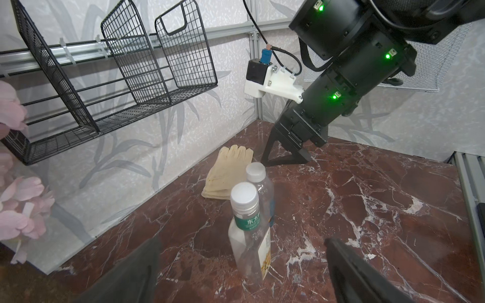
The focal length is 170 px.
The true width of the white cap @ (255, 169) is 3.7cm.
